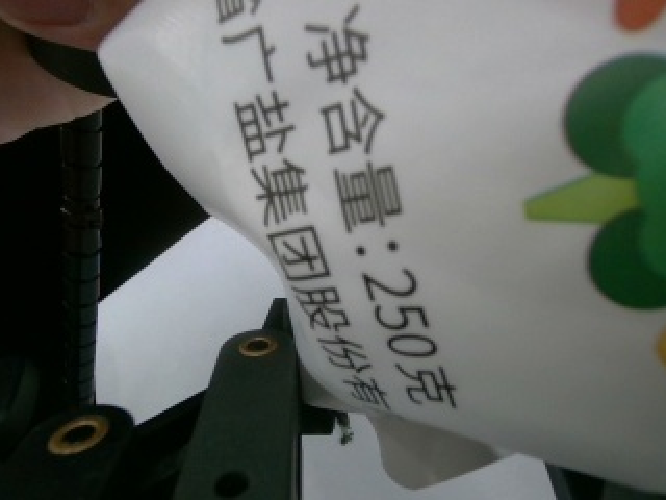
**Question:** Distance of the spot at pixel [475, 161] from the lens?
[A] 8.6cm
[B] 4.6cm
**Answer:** [B]

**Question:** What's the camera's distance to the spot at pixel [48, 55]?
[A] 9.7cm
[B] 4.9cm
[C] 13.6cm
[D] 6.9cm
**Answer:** [A]

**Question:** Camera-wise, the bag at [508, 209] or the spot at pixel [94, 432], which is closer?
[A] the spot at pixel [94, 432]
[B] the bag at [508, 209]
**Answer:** [B]

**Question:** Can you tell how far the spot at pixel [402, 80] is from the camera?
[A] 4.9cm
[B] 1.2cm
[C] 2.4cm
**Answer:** [A]

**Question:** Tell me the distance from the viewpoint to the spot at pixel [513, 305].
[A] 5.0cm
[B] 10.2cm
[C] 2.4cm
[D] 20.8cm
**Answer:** [A]

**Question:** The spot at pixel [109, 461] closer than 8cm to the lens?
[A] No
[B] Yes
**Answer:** [B]

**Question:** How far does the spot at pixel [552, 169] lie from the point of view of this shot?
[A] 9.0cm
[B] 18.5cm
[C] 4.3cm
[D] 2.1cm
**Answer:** [C]

